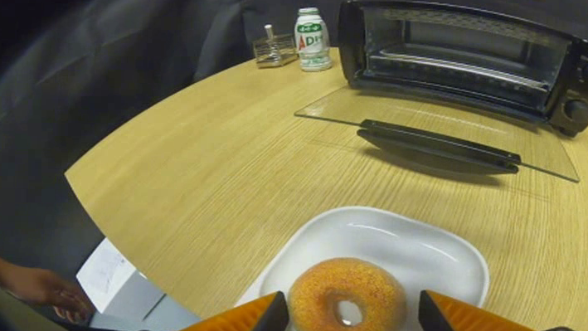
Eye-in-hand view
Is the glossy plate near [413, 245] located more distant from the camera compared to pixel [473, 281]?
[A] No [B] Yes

[B]

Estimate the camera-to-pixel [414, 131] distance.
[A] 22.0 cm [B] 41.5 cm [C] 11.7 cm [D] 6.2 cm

[A]

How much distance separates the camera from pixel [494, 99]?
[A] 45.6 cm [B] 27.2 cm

[B]

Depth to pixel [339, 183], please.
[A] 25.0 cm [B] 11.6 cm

[A]

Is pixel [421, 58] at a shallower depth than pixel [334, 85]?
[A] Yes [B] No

[A]

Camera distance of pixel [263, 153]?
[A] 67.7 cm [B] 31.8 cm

[B]

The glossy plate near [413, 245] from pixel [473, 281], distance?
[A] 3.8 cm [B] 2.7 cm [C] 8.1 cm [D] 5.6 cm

[D]

